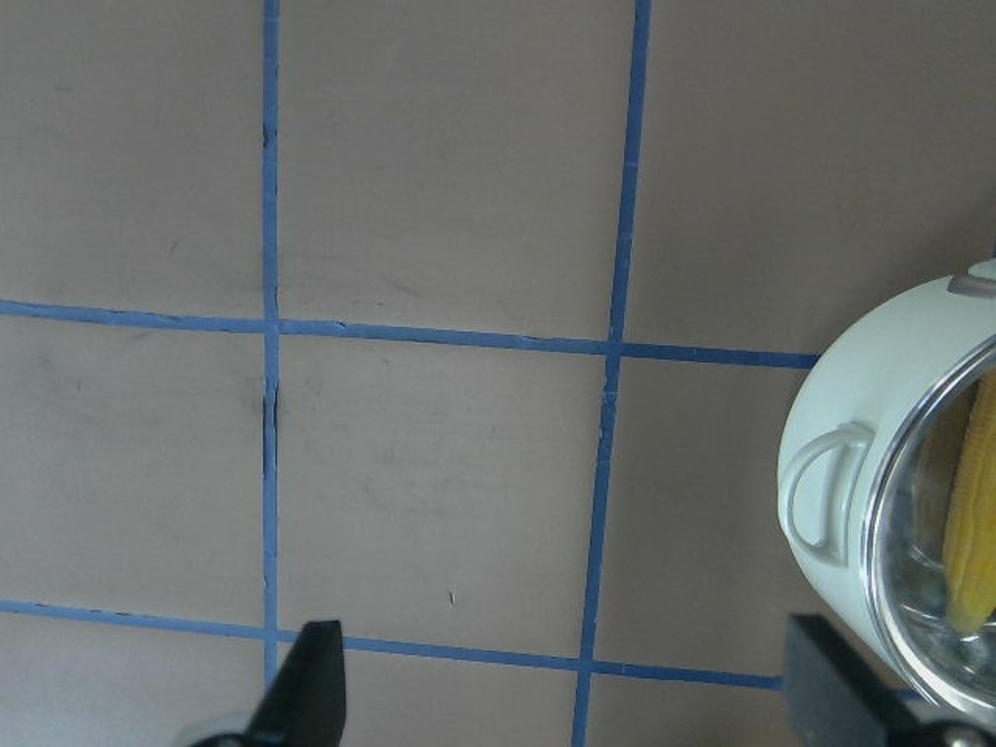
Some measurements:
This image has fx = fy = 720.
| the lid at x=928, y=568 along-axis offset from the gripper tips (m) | 0.27 |
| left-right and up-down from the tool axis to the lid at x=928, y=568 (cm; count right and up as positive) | 25, -9 |
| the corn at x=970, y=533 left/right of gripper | right |
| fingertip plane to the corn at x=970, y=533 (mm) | 253 |
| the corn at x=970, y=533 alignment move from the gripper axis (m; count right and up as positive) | 0.26, -0.06 |
